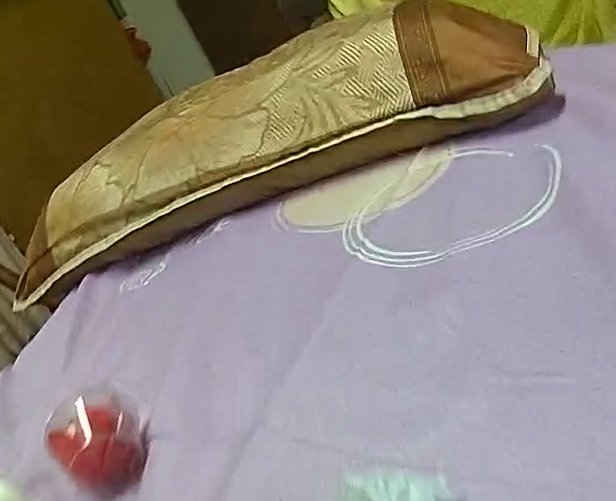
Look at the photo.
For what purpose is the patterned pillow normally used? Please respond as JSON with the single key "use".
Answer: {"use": "supporting the head while resting or sleeping"}
How much distance separates the camera from the spot @ column 95, row 438? Tell me briefly.
Answer: Somewhere near 24.7 cm.
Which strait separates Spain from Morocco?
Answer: The Strait of Gibraltar separates Spain from Morocco.
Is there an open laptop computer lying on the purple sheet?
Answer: No, there is not.
distance camera the spot at pixel column 171, row 80
Answer in a sentence.
Answer: The spot at pixel column 171, row 80 sits about 246.0 cm away.
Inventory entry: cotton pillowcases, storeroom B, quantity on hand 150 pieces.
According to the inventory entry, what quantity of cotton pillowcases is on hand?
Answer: 150 pieces
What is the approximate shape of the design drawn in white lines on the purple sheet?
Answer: An oval or loop
